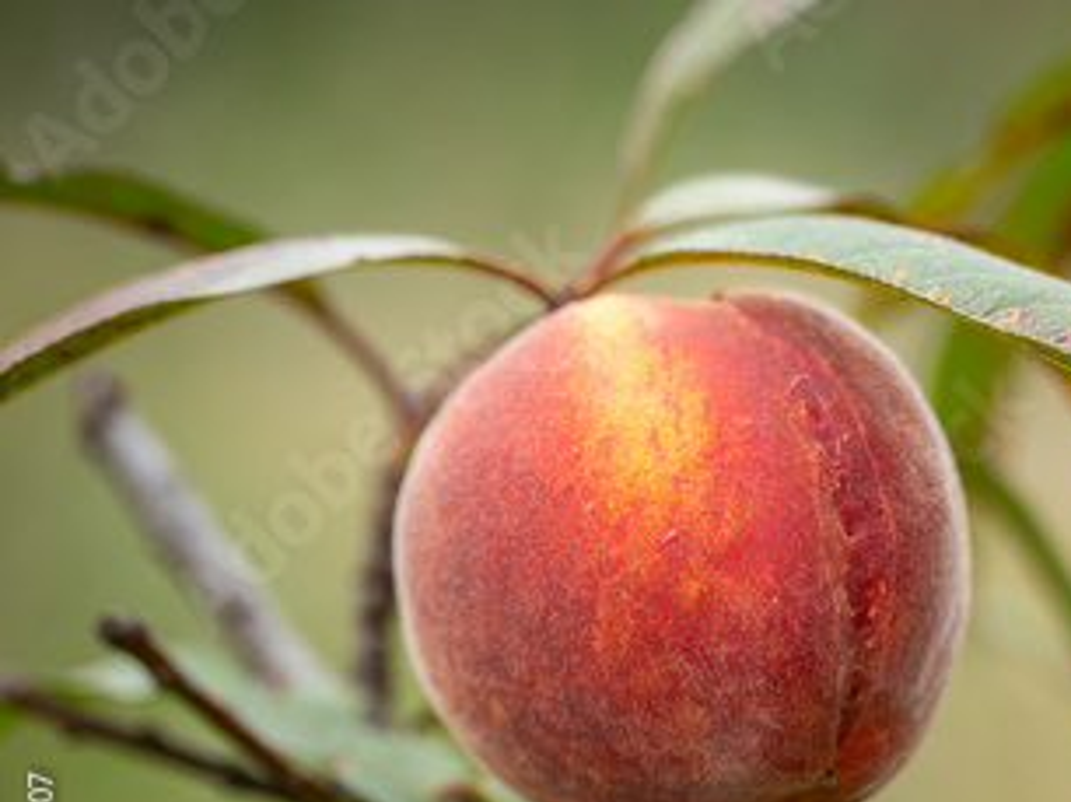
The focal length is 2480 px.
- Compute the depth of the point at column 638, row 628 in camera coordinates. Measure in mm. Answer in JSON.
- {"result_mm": 267}
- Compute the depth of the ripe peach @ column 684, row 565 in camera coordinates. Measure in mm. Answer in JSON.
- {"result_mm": 266}
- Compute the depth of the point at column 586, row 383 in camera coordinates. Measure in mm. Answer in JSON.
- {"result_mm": 274}
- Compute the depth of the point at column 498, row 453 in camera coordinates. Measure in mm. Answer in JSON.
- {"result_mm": 274}
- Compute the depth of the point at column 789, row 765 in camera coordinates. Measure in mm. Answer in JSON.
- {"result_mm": 276}
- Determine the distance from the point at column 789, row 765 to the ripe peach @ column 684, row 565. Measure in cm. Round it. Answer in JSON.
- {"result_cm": 3}
